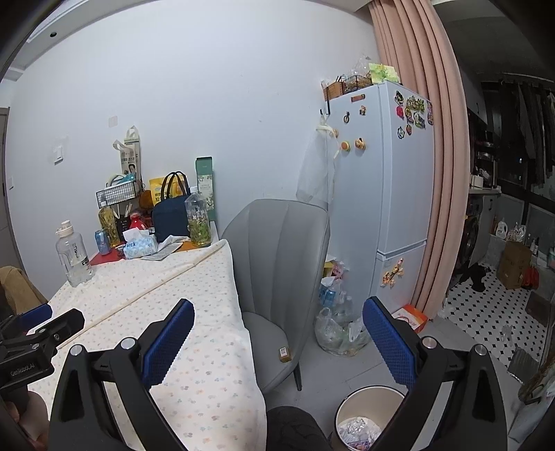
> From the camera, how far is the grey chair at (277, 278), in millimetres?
761
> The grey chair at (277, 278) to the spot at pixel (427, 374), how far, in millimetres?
721
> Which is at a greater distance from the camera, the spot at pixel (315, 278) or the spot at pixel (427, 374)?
spot at pixel (315, 278)
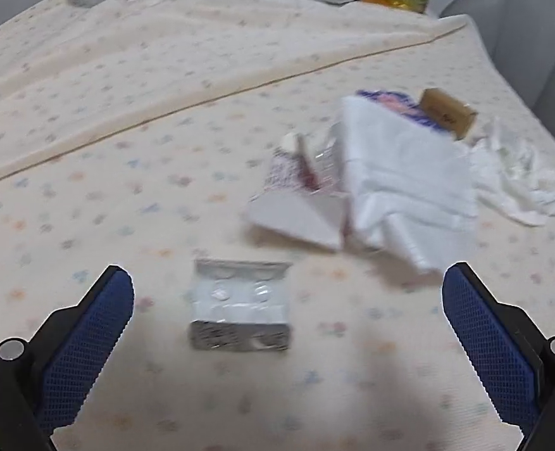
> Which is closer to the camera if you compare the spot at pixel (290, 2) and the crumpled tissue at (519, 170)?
crumpled tissue at (519, 170)
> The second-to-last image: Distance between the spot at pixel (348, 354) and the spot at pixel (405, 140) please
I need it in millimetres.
1186
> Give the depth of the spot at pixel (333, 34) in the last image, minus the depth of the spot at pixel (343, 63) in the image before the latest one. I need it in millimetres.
-674
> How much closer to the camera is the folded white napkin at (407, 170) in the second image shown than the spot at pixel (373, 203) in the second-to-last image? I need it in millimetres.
795
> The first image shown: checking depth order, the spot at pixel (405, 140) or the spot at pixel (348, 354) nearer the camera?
spot at pixel (405, 140)
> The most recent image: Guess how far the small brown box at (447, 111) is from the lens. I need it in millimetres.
289
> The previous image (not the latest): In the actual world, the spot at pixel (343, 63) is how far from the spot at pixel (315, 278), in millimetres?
1512
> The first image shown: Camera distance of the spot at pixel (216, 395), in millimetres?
249
